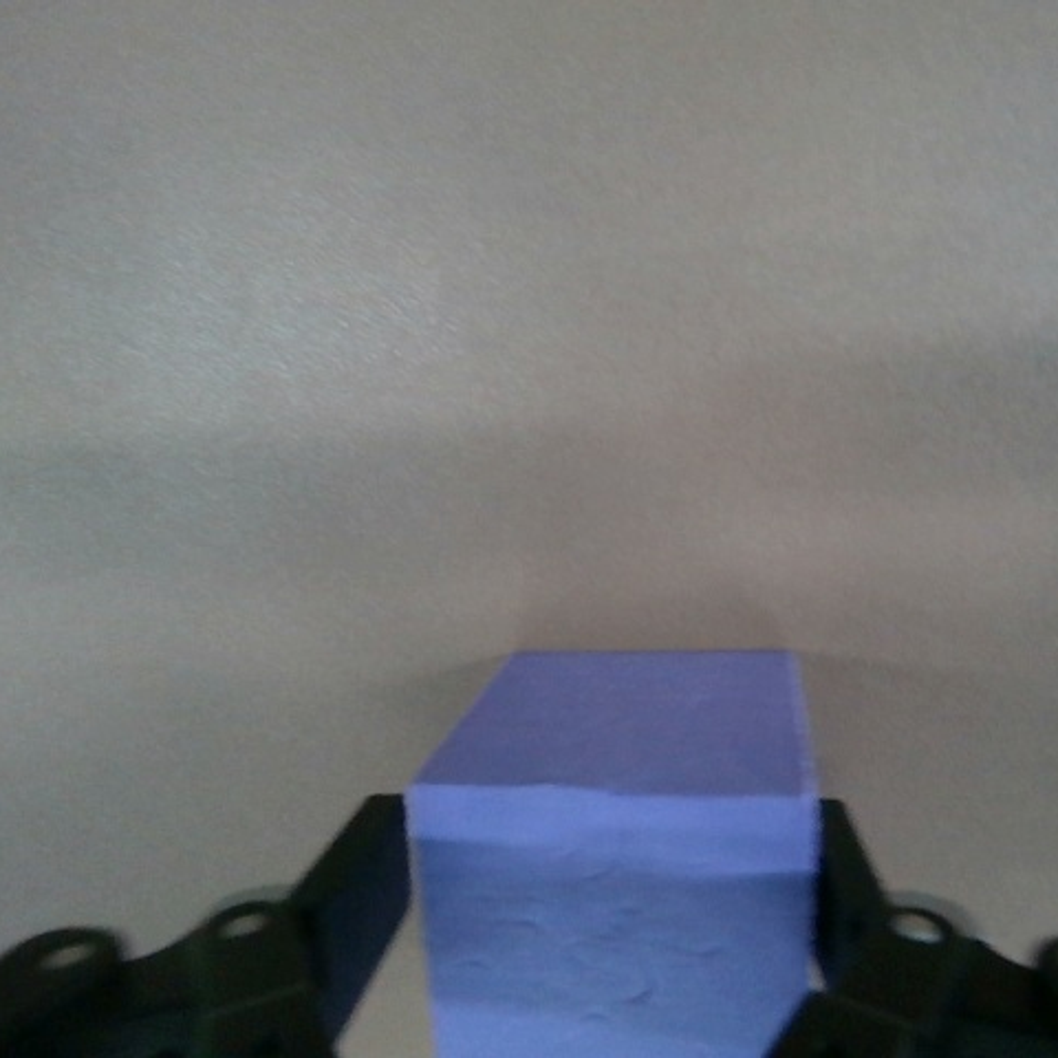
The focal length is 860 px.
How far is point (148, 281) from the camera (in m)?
0.174
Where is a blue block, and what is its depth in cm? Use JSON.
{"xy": [613, 816], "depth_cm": 11.9}
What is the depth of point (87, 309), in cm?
17.6
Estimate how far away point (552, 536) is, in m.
0.178
